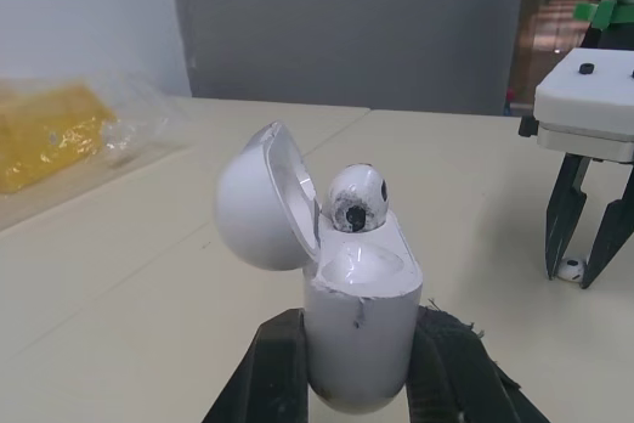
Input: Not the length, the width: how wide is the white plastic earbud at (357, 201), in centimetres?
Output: 1.1
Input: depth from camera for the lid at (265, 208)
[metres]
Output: 0.074
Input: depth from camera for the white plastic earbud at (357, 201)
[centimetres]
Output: 8.2
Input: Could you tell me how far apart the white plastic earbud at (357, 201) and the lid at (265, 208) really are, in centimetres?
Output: 1.7
